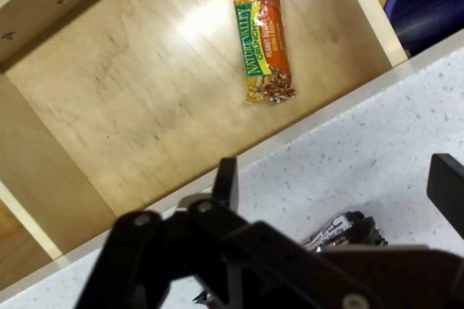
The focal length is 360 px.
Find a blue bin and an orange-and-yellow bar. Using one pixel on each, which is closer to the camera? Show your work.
Blue bin: at (430, 15), depth ≈ 91.9 cm
Orange-and-yellow bar: at (265, 31), depth ≈ 32.7 cm
Depths: 32.7 < 91.9
Closer: orange-and-yellow bar
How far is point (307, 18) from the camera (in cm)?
34.6
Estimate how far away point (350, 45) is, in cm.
35.0
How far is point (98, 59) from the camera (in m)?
0.375
